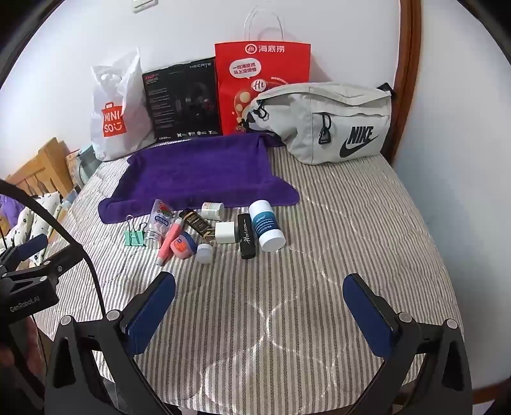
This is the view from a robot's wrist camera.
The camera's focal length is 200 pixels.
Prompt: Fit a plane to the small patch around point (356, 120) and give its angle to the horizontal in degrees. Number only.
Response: 45

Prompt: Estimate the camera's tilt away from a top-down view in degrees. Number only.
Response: 44

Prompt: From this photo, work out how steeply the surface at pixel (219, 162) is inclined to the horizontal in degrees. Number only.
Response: 2

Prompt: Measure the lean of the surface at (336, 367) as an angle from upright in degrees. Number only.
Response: 90

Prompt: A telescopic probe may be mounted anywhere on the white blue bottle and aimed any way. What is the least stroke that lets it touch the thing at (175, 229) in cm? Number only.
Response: 11.4

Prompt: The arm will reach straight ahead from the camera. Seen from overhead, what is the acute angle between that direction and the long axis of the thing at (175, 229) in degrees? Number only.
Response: 16

